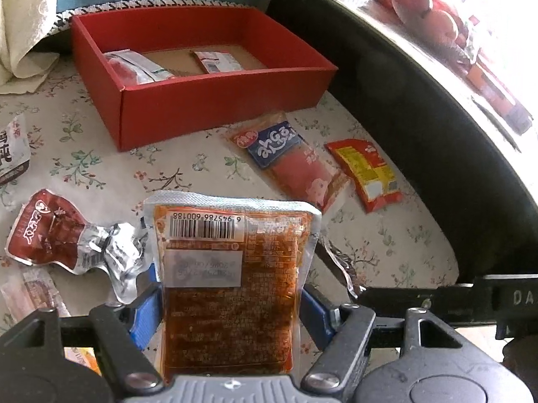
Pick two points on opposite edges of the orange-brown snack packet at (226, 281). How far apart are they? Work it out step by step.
Physical size ≈ 6.5 cm
Endpoints: (163, 286), (305, 277)
Size in the image = √((305 − 163)² + (286 − 277)²) = 142 px
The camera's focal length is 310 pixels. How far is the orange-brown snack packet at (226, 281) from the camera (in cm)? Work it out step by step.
Depth = focal length × physical size ÷ size in the image = 310 × 6.5 ÷ 142 = 14.2 cm
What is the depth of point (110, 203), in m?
0.229
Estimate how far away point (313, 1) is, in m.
0.359
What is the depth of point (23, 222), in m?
0.178
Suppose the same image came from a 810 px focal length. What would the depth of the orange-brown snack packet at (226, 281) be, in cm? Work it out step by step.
Depth = focal length × physical size ÷ size in the image = 810 × 6.5 ÷ 142 = 37.1 cm
